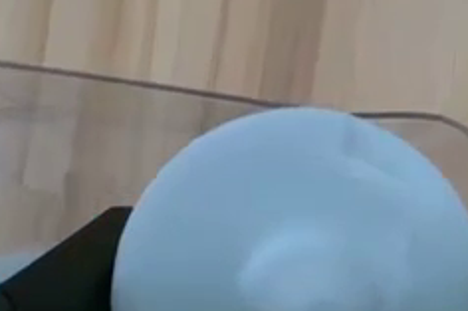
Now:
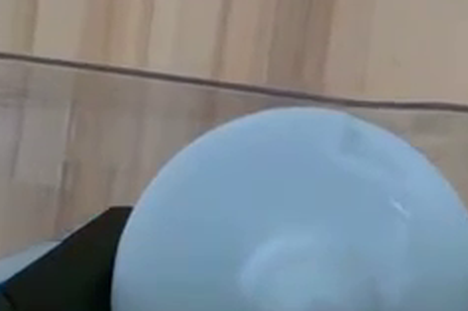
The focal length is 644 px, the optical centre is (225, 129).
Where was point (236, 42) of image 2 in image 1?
[231, 63]
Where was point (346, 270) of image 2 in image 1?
moved
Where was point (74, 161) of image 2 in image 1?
[78, 169]
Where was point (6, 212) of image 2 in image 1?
[13, 216]
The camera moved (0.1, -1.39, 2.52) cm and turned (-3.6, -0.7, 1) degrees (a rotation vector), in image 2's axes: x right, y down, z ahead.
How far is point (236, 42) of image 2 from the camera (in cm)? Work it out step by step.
Same point in image 1: (231, 63)
Lens distortion: small
Corrected for the turn = (231, 63) rotated by (3.6, 0.7, -1) degrees = (237, 22)
Disparity in y = 22 - 42 = -20 px
Pixels from centre = 22 - 129 = -107 px
Depth = (focal length * move down - pixels from centre * move ahead) / disparity = (644 * (-1.39) - (-107) * 2.52) / (-20) = (-895.16 - (-269.64)) / (-20) = -625.52 / (-20) = 31.3 cm
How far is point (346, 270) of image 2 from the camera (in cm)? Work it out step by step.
Same point in image 1: it moved, so can't triangulate
Depth by eye ~ 7.5 cm
